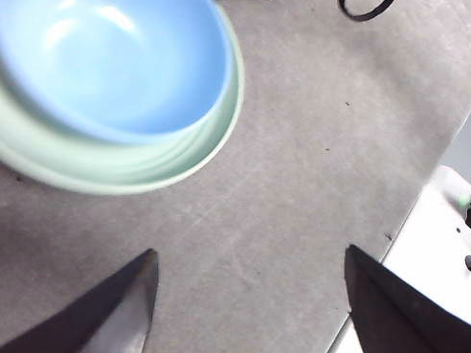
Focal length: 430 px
Sweeping your eyes across from the left edge, would the green plate at x=49, y=154 be seen before or after the midpoint?
[1] before [2] after
1
Is the green plate at x=49, y=154 closer to the left or right edge of the photo?
[1] right [2] left
2
